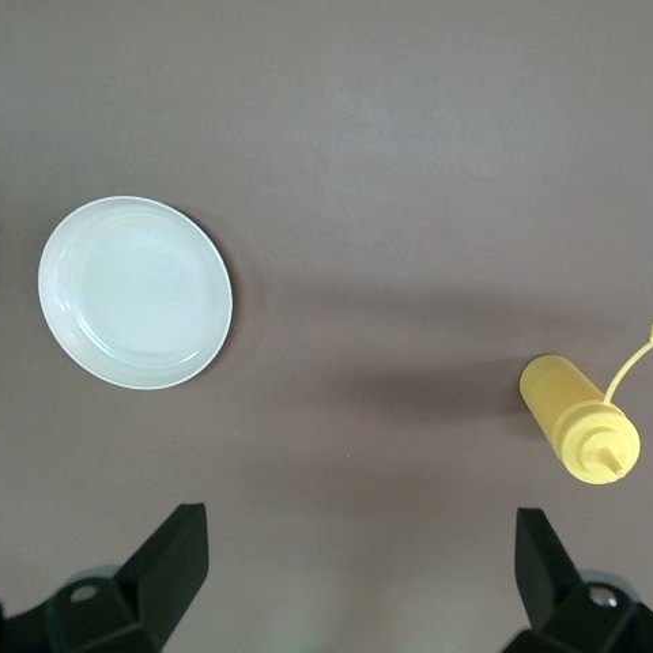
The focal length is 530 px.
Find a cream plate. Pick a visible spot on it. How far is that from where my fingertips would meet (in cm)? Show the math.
Where the fingertips would meet: at (366, 520), depth ≈ 16.4 cm
Cream plate: at (132, 279), depth ≈ 54.3 cm
Ahead = object depth − fingertip depth = 54.3 − 16.4 = 37.9 cm
Right of the fingertips ≈ -26.7 cm
Down from the fingertips ≈ -11.1 cm
Distance = √(ahead² + right² + down²) = √(37.9² + (-26.7)² + (-11.1)²) = 47.7 cm
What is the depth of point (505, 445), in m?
0.579
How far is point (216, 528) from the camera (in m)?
0.607
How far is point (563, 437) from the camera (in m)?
0.338
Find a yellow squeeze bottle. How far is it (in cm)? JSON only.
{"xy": [592, 436], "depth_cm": 32.5}
